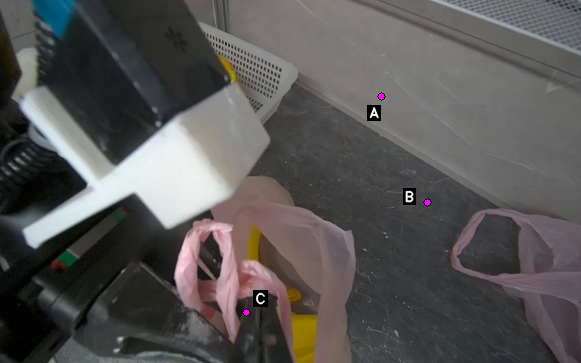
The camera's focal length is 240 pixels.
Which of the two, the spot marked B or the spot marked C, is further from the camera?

The spot marked B

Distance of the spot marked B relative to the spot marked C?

52.2 centimetres

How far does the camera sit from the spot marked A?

57.4 centimetres

